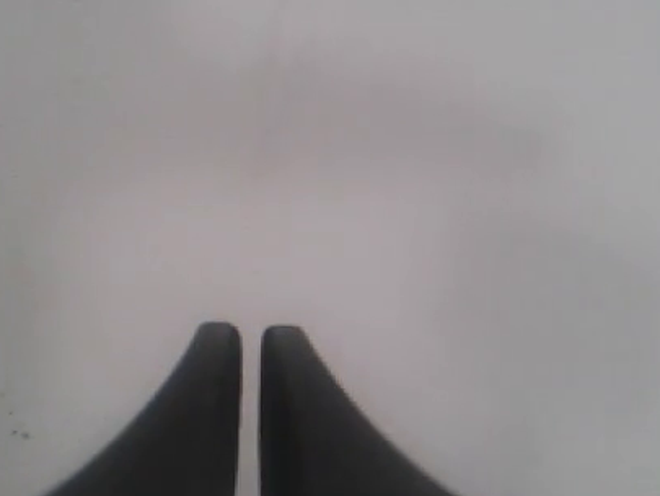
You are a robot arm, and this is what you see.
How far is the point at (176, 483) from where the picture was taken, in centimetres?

approximately 7.4 cm

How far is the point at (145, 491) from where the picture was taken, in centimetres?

approximately 7.1 cm

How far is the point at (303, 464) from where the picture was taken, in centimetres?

approximately 8.0 cm

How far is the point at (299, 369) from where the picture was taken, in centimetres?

approximately 10.2 cm

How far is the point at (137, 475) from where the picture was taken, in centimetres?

approximately 7.4 cm

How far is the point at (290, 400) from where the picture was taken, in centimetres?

approximately 9.4 cm

